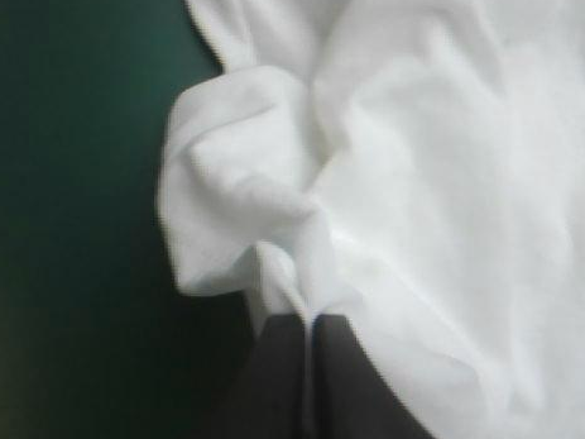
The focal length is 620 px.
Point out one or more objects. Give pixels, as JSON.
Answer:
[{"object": "T-shirt", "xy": [288, 266]}]

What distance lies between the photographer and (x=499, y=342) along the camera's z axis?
209 mm

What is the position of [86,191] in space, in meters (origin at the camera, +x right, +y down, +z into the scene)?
(-0.066, -0.009, 0.202)

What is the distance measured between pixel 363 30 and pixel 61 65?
0.098m

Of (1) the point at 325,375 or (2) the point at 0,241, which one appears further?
(2) the point at 0,241

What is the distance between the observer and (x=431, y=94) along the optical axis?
0.662ft

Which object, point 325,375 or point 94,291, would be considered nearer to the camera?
point 325,375

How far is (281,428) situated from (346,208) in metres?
0.121

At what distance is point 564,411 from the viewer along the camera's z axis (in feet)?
0.710

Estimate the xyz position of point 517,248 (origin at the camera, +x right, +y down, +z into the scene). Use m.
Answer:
(0.077, 0.010, 0.214)

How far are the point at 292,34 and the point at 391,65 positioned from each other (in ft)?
0.113

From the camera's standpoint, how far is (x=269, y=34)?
0.672ft

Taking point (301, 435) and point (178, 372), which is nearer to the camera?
point (301, 435)

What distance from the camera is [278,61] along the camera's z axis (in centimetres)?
20.5

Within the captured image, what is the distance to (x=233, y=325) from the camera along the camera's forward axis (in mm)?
207

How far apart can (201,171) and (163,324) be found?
5.7 cm

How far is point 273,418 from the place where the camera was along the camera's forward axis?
82 mm

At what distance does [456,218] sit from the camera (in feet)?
0.684
